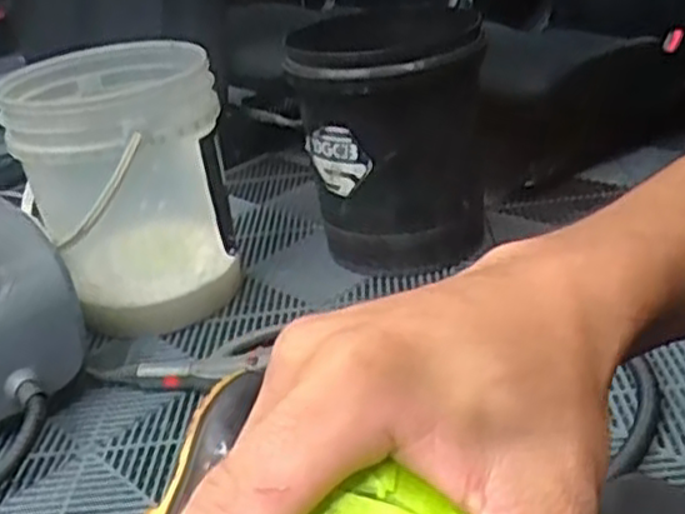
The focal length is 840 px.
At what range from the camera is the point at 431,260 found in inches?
49.77

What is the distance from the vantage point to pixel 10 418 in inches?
40.26

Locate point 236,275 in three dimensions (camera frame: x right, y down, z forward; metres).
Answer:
(-0.155, 0.028, 1.242)

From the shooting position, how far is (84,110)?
104.6 centimetres

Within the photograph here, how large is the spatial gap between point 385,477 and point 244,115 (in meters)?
1.504

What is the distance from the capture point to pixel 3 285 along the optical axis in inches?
40.23

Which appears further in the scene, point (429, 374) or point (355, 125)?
point (355, 125)

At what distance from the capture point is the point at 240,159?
1727mm

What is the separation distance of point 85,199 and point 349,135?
0.352m

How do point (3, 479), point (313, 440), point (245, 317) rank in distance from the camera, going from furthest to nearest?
point (245, 317) > point (3, 479) > point (313, 440)

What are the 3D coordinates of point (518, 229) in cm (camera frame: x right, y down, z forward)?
(29.3, -4.6, 138.8)

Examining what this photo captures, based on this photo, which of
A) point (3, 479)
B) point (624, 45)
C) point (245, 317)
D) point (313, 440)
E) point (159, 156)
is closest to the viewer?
point (313, 440)

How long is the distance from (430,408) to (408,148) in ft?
3.397

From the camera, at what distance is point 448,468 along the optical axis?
19.0 centimetres

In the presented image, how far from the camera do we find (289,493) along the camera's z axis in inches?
6.91

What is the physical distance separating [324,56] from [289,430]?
99.9cm

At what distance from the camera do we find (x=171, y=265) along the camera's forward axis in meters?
1.159

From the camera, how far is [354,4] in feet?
6.366

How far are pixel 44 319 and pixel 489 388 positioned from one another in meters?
0.936

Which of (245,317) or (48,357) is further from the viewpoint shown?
(245,317)

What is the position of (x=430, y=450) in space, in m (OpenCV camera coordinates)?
(0.020, 0.044, 0.189)

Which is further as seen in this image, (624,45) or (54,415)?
(624,45)

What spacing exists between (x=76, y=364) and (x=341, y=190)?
427mm
